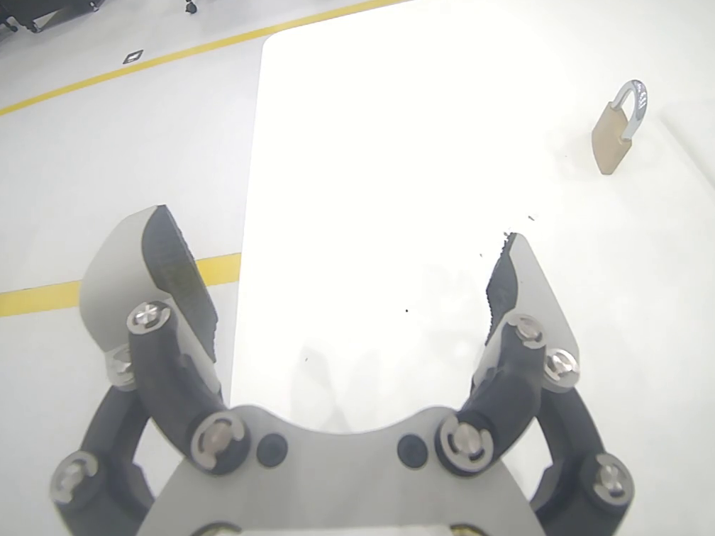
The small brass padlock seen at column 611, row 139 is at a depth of 24.1 cm.
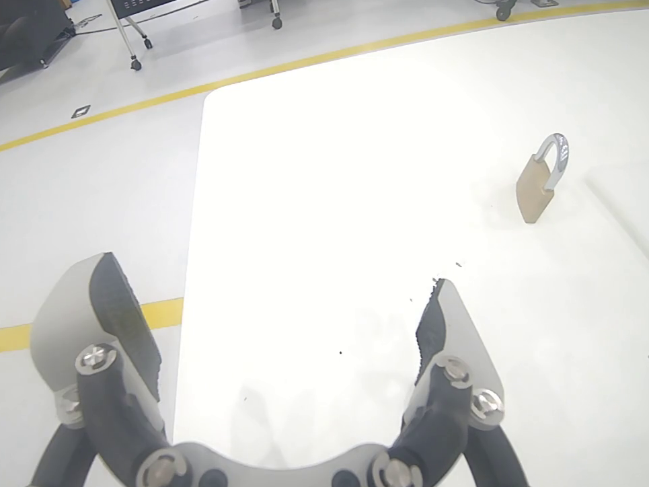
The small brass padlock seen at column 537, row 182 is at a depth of 23.7 cm.
